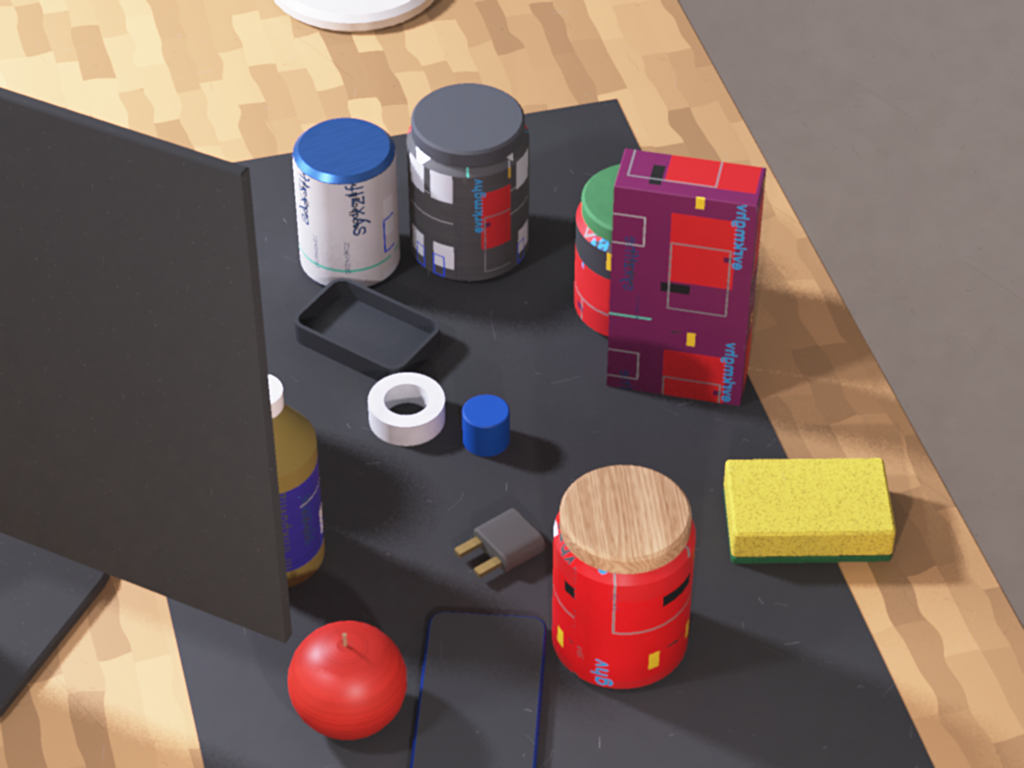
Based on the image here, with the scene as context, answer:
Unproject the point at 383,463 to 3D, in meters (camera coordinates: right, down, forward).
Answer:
(-0.089, 0.055, 1.773)

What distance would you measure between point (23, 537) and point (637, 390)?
0.471 metres

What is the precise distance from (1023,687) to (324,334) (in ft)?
1.846

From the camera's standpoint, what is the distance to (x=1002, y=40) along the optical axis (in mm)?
3531

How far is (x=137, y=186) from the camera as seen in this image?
1309 millimetres

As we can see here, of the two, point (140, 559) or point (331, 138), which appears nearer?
point (140, 559)

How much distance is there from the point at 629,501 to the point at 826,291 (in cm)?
38.6

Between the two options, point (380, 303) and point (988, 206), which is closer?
point (380, 303)

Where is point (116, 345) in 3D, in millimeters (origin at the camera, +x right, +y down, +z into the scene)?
(-216, -21, 1404)

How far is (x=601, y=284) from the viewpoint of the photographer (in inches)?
71.84

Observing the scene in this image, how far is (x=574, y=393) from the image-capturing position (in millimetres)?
1822

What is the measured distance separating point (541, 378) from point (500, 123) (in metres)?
0.185

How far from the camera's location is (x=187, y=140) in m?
2.026

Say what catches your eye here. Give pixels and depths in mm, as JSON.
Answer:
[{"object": "plug", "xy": [504, 542], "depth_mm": 1699}, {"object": "cylinder", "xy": [486, 425], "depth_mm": 1757}]

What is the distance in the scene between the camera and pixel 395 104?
6.753ft

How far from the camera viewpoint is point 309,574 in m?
1.697

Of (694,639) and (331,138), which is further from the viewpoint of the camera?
(331,138)

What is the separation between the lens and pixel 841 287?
317.0 cm
